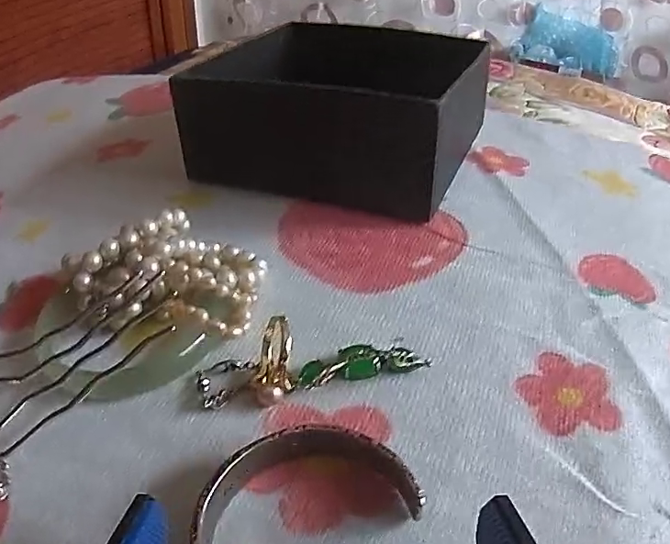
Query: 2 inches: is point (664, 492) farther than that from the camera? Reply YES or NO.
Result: YES
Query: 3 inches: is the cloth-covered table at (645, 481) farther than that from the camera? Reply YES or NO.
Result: YES
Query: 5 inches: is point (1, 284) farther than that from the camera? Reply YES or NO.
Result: YES
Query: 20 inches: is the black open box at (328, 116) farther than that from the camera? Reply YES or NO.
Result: NO
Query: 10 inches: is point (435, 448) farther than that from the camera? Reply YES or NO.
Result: NO
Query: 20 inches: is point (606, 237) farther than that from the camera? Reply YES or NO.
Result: NO
